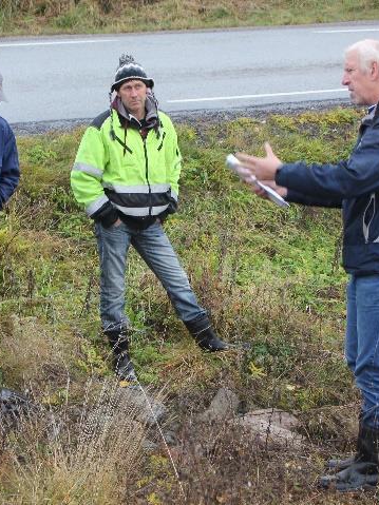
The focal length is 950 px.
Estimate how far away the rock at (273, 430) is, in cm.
534.0
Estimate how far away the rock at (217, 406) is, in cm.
564.8
